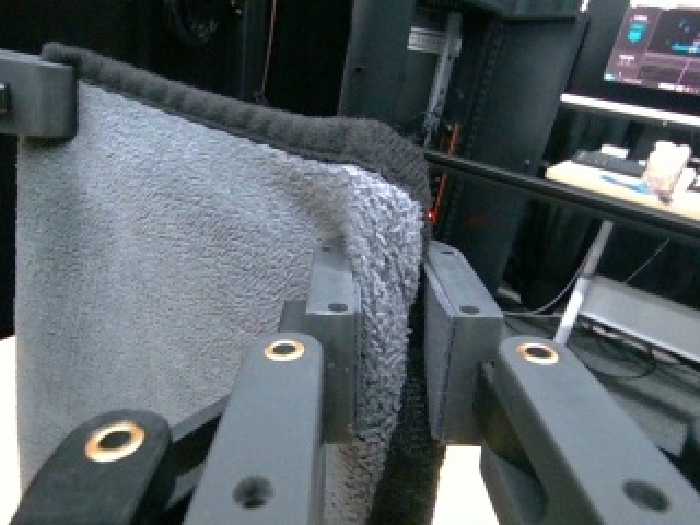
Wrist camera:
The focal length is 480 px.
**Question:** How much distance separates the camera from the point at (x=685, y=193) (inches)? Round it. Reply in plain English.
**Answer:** Around 43 inches.

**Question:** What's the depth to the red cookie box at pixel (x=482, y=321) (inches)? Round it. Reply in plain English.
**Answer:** I'd need a view that shows the red cookie box, and this one doesn't.

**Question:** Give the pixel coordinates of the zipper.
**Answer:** I'd need a view that shows the zipper, and this one doesn't.

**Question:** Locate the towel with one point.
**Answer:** (x=167, y=272)

